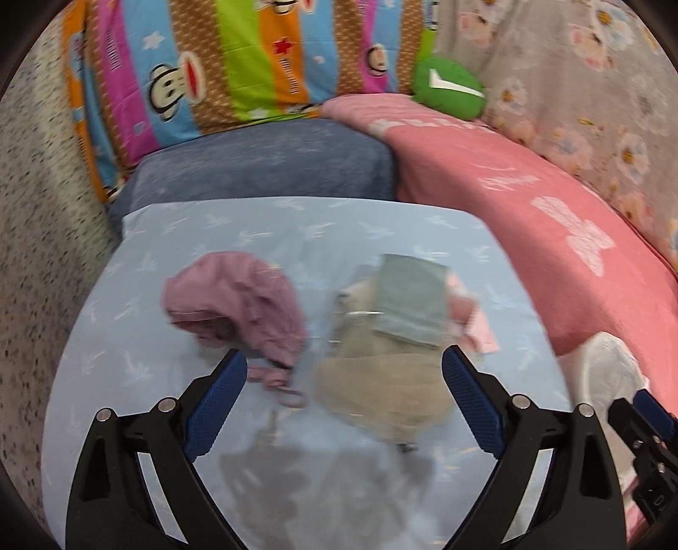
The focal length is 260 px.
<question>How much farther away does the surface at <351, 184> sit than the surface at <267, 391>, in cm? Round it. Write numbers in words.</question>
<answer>forty-five centimetres</answer>
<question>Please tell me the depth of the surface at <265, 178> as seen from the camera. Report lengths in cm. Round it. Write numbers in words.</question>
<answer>fifty-three centimetres</answer>
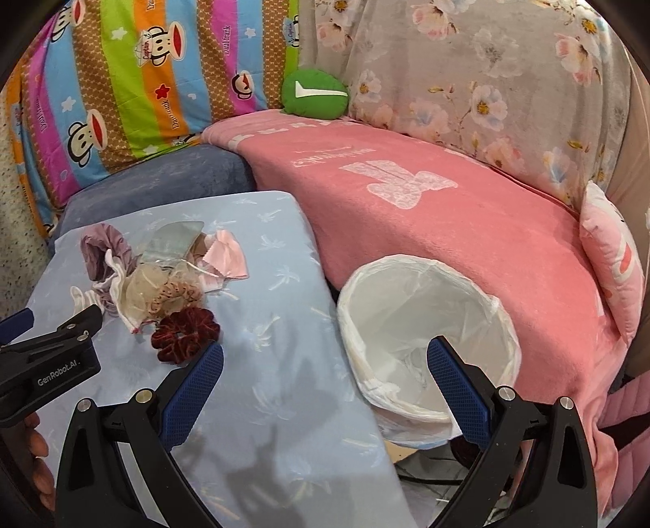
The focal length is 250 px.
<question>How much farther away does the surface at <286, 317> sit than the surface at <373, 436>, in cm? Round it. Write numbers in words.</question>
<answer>ten centimetres</answer>
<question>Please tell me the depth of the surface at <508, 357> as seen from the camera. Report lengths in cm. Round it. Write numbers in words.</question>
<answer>twenty-five centimetres</answer>
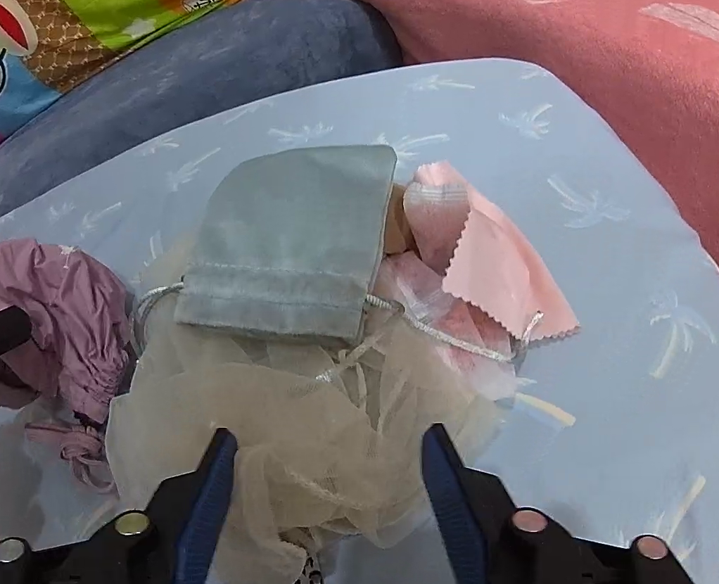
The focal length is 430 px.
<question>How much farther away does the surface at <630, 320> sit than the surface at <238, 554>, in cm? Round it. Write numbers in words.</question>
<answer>six centimetres</answer>
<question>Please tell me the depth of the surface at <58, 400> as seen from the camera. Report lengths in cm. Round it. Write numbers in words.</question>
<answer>twenty centimetres</answer>
